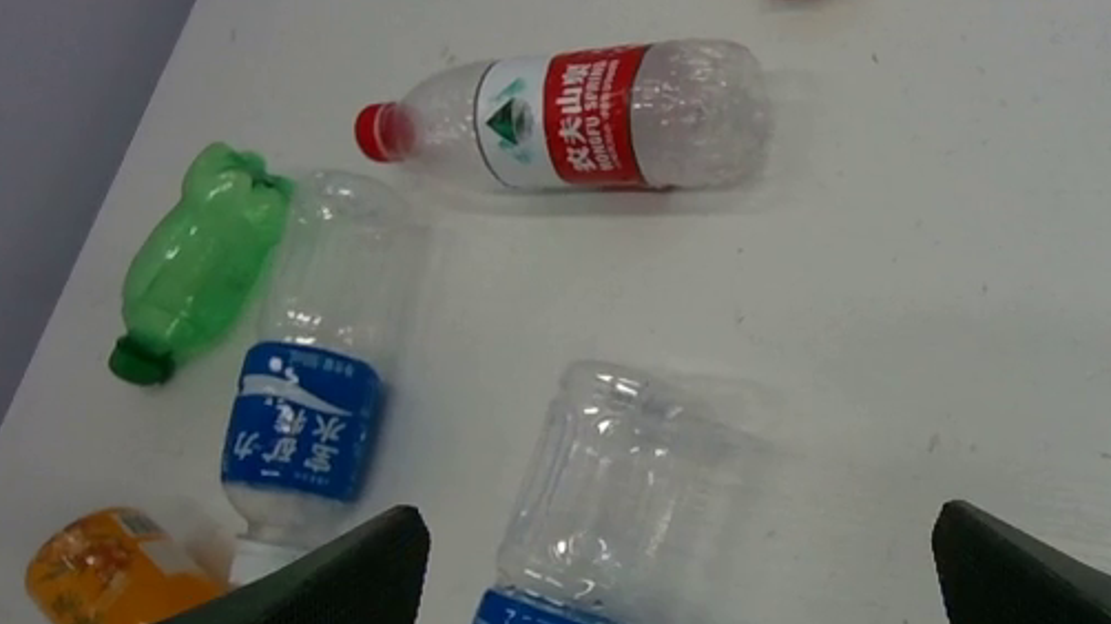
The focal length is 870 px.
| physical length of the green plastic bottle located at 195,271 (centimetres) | 15.9 |
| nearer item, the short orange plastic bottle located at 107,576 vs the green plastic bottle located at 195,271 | short orange plastic bottle |
